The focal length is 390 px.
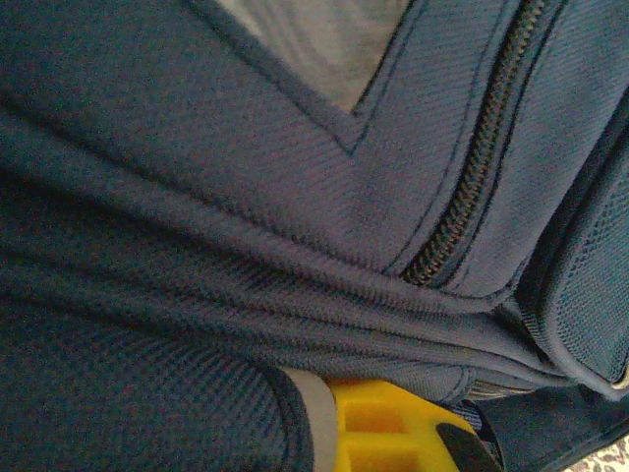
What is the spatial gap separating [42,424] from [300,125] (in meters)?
0.049

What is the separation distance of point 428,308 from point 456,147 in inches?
1.40

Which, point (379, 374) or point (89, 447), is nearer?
point (89, 447)

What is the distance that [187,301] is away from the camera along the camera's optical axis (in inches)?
2.37

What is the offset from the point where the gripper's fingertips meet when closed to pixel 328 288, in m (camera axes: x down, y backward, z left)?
(-0.025, 0.022, -0.003)

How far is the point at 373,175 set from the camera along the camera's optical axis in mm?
67

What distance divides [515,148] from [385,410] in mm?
58

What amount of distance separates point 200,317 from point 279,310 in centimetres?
1.4

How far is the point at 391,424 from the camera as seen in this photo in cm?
7.0

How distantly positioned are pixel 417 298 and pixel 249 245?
0.136 feet

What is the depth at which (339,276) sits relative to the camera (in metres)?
0.069

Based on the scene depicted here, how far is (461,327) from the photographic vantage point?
0.098 metres

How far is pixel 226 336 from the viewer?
0.214 ft

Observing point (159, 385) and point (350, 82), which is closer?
point (159, 385)

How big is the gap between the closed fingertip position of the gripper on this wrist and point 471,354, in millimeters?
45

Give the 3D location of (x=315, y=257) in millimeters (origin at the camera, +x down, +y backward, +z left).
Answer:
(3, -66, -1)

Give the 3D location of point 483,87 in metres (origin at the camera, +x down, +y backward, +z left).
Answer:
(-0.029, -0.073, -0.033)

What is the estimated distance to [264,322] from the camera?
0.223 ft

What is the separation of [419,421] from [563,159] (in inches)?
2.58

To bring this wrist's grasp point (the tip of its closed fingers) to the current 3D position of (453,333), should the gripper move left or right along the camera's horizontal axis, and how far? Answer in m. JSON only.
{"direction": "right", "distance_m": 0.035}

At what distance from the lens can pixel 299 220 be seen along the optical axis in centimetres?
6.3

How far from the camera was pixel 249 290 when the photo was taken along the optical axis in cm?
6.4

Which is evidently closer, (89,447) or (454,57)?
(89,447)

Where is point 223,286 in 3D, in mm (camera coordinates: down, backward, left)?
(8, -62, 14)
